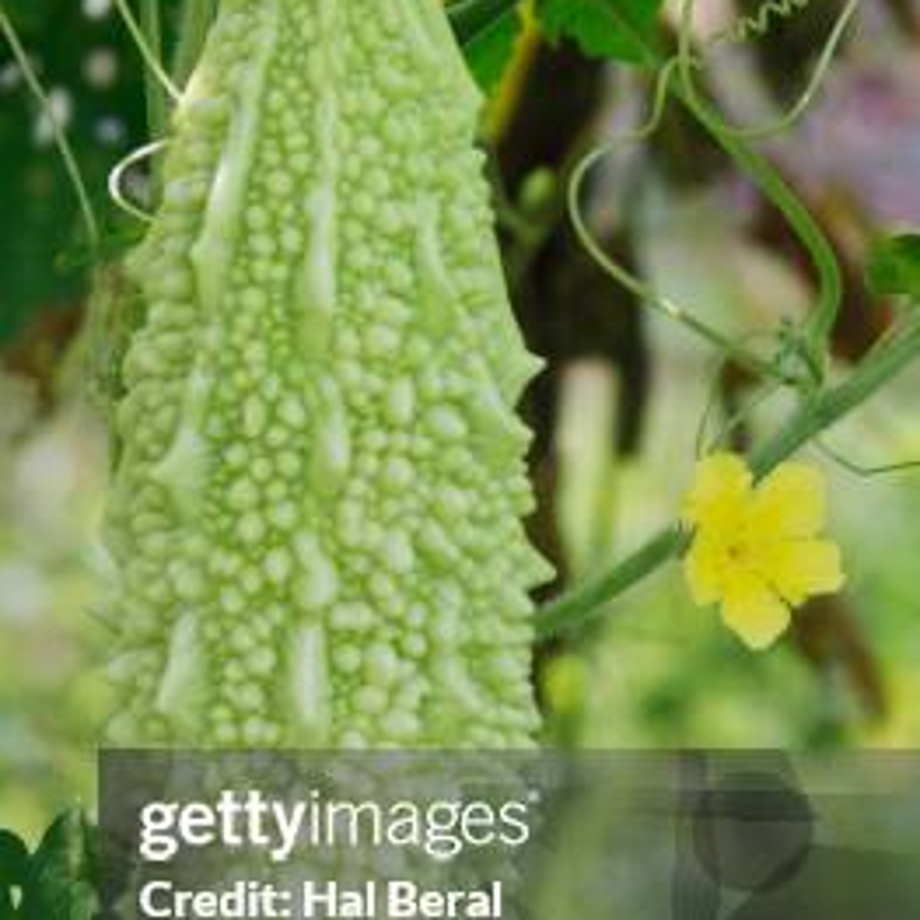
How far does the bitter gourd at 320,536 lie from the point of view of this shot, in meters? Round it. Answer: The depth is 0.68m.
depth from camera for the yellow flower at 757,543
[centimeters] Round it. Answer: Looks like 76cm.
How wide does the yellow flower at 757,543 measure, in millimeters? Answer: Probably around 30mm.
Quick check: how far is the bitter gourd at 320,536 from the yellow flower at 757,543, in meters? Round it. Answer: approx 0.11m
